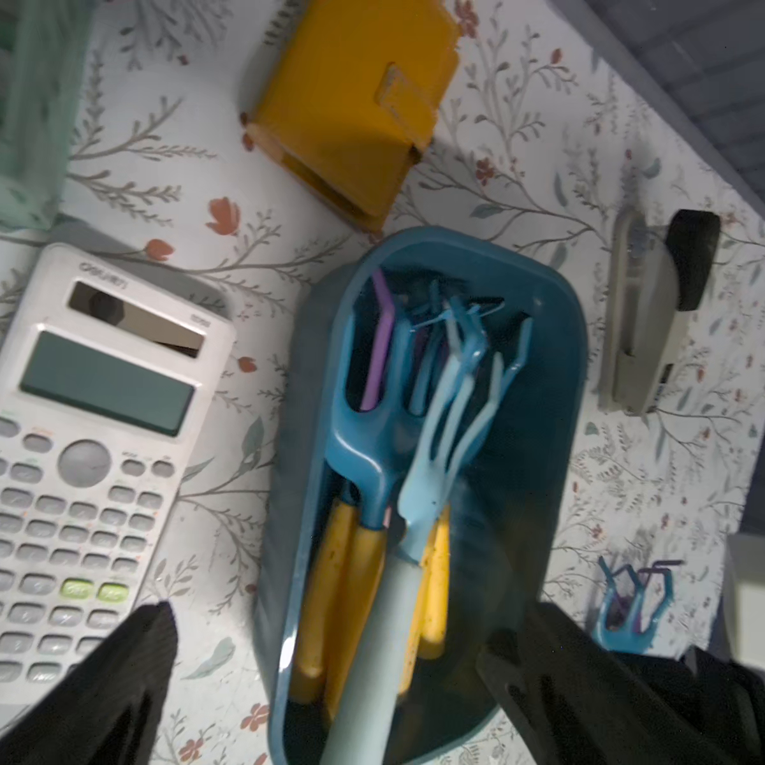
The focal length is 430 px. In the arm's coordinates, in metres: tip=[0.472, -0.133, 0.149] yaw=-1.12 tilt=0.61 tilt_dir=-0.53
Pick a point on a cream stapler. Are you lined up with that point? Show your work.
Cream stapler: pixel (658, 272)
Going straight down, the gripper lands at: (204, 459)
Gap right in the picture ≈ 0.322 m
Gap up in the picture ≈ 0.091 m
Picture right, in the arm's axes = (cos(yaw), sin(yaw)) = (cos(-1.12), sin(-1.12)) = (0.436, -0.900)
Picture up, in the arm's axes = (-sin(yaw), cos(yaw)) = (0.900, 0.436)
Move = gap right * picture right + gap up * picture up = 0.322 * (0.436, -0.900) + 0.091 * (0.900, 0.436) = (0.222, -0.250) m
Goal = tip + move = (0.472, -0.133) + (0.222, -0.250) = (0.694, -0.383) m
Distance to move = sqrt(0.222^2 + (-0.250)^2) = 0.334 m
Lined up (within 0.02 m)? 0.334 >= 0.02, so no
